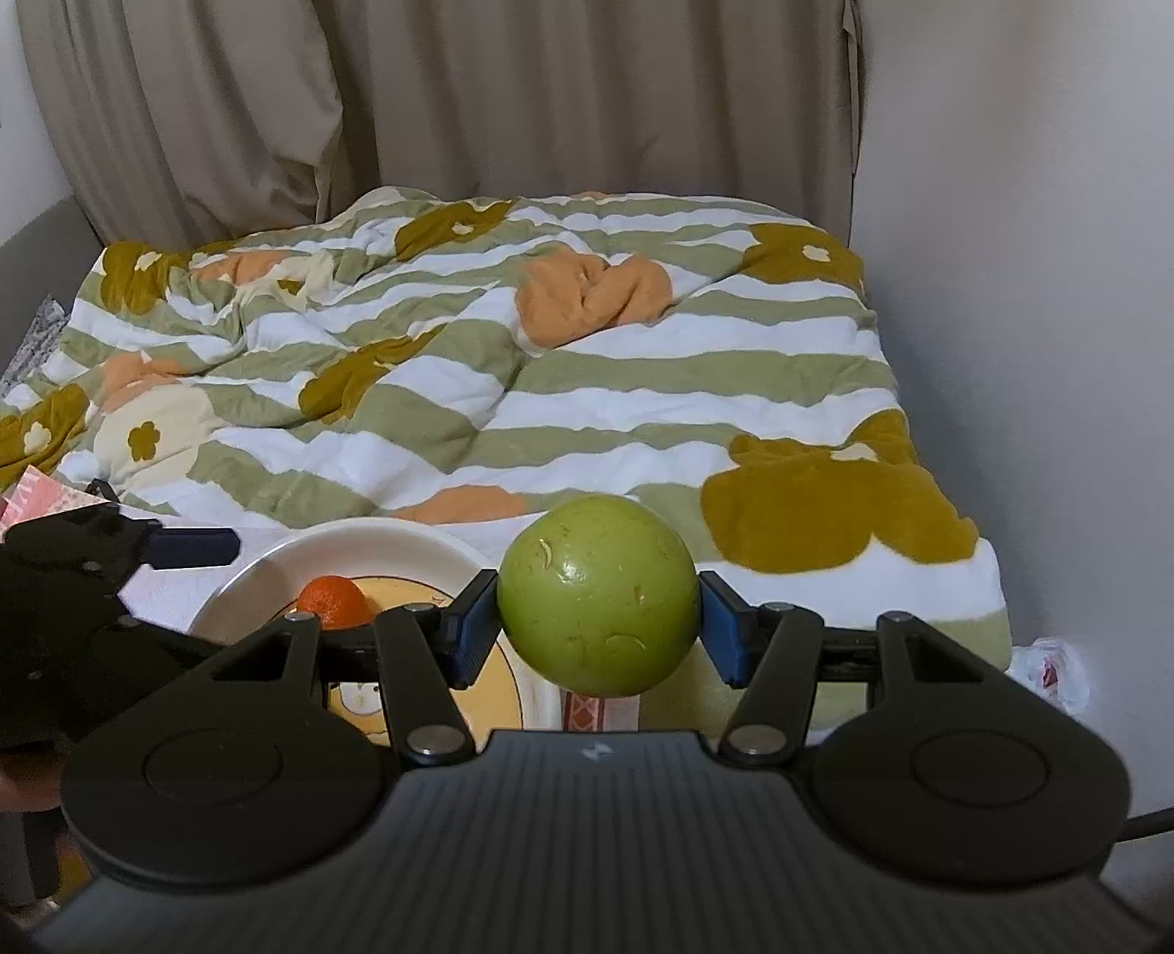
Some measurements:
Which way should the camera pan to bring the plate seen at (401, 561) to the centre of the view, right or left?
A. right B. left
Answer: B.
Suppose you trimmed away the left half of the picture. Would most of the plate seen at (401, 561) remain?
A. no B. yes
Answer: A.
